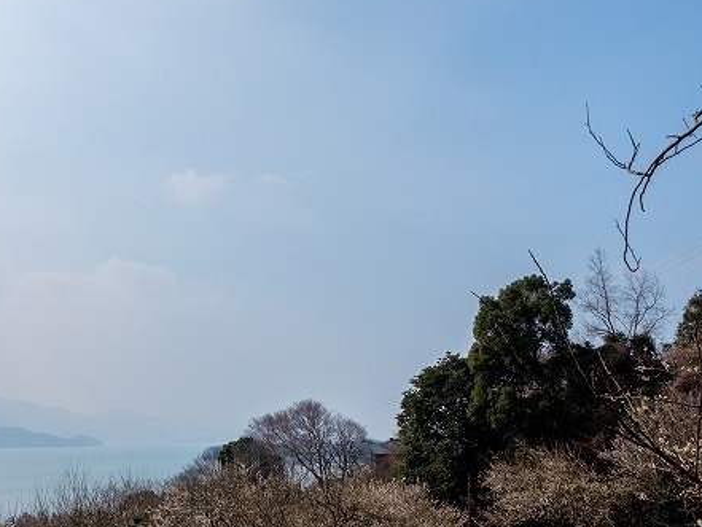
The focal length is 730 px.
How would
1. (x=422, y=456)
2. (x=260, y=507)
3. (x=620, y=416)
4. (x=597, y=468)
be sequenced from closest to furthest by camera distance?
(x=620, y=416) → (x=260, y=507) → (x=597, y=468) → (x=422, y=456)

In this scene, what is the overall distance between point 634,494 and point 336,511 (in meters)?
4.19

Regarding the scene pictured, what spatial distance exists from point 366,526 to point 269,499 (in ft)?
6.03

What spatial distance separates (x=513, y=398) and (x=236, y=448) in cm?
1349

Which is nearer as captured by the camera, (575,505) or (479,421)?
(575,505)

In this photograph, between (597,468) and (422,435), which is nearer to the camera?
(597,468)

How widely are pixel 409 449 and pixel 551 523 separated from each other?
3.64 metres

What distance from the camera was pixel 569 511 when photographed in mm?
11446

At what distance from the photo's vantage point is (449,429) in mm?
14601

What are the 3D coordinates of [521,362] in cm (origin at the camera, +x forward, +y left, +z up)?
(88, -20, -12)

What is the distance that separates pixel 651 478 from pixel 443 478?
256 inches

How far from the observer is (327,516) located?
27.1 feet

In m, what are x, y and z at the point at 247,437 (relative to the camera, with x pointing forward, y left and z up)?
(26.07, 3.79, -6.31)

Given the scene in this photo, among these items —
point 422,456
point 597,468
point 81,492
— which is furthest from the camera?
point 422,456

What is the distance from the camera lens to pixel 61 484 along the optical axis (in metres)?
10.7

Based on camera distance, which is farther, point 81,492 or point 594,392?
point 81,492

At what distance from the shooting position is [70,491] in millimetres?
10540

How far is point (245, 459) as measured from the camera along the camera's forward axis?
72.8 feet

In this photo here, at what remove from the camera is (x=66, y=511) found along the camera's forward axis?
31.3 feet

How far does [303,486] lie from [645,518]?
4924 millimetres

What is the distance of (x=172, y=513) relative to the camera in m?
8.71

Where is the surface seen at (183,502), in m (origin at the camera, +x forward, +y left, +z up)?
(9.26, 2.18, -3.11)

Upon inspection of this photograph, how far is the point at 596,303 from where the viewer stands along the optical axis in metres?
0.99
